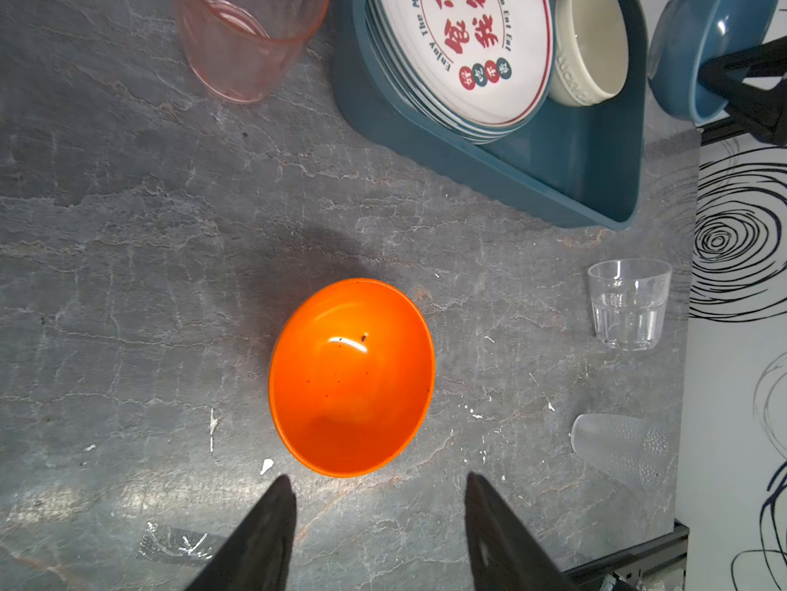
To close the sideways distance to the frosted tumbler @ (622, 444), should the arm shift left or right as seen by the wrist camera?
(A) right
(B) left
(A)
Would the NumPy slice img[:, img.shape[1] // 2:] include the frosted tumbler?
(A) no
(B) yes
(B)
